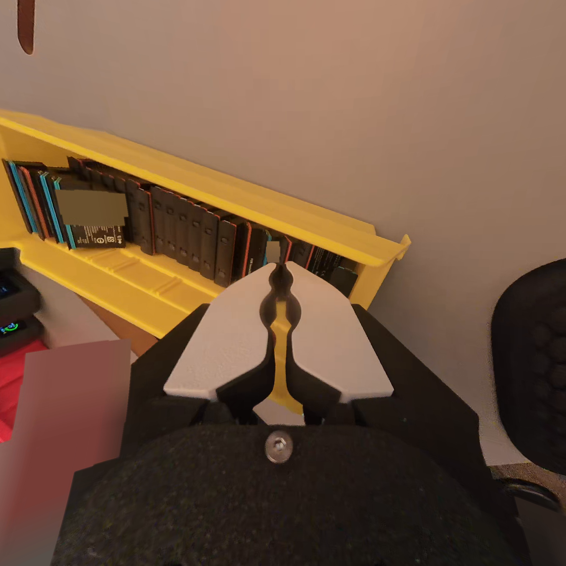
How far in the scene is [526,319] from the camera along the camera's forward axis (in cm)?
15.1

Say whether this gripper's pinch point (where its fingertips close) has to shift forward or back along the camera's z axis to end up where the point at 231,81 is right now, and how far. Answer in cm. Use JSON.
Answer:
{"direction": "forward", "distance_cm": 2.7}

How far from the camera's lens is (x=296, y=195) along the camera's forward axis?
0.620 ft

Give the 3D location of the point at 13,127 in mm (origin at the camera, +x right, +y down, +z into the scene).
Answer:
(-142, -82, 125)

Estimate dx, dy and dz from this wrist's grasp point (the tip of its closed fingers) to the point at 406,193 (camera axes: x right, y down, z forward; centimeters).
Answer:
(8.5, -5.1, 1.7)

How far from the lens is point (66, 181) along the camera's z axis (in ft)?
0.583

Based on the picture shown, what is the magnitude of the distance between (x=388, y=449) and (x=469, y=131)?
0.562 feet

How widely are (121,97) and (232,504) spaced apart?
295mm

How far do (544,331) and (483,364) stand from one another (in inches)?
2.14

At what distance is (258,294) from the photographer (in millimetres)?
100

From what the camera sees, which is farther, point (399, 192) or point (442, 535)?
point (399, 192)

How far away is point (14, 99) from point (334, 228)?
386 millimetres

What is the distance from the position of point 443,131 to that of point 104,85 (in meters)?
0.275

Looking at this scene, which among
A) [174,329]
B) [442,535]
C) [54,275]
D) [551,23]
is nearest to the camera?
[442,535]

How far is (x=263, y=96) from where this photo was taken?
6.60 inches

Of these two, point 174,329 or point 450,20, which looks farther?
point 450,20

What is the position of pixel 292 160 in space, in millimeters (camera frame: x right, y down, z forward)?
(7, -92, 179)

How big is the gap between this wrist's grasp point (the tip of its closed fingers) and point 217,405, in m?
0.094

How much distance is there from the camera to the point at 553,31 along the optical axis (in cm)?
11.1

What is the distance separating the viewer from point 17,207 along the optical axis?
19.4cm

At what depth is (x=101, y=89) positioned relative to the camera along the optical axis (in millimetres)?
213

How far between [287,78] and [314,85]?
0.019 metres

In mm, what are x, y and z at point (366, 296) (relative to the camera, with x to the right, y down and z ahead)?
(52, 8, 147)

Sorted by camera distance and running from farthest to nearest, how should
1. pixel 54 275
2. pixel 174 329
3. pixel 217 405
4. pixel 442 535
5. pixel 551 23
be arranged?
pixel 54 275 > pixel 551 23 > pixel 174 329 > pixel 217 405 > pixel 442 535

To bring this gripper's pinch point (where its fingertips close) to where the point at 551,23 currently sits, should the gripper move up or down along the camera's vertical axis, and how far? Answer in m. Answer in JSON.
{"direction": "up", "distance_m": 0.111}

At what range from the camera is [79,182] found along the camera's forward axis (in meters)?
0.185

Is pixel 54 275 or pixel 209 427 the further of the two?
pixel 54 275
